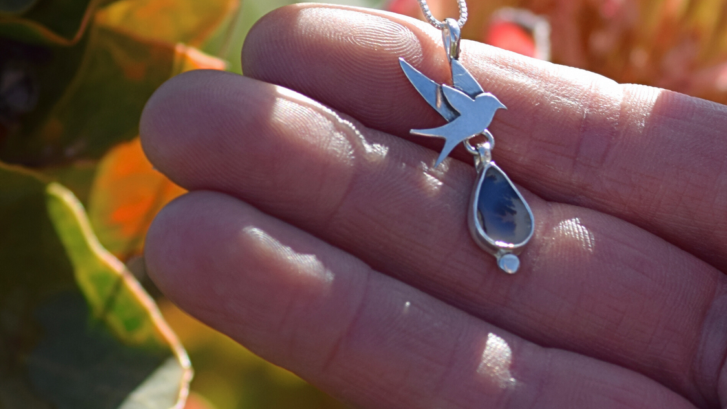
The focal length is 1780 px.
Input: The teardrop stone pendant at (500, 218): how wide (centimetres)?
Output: 0.8 cm
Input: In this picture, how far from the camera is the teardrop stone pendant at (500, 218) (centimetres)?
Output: 21.7 cm
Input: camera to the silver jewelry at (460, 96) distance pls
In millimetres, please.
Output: 222 mm
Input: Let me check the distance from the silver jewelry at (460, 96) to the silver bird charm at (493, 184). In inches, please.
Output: 0.5 in
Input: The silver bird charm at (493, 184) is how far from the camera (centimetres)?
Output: 22.0 cm
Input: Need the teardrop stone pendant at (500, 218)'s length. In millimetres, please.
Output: 14 mm
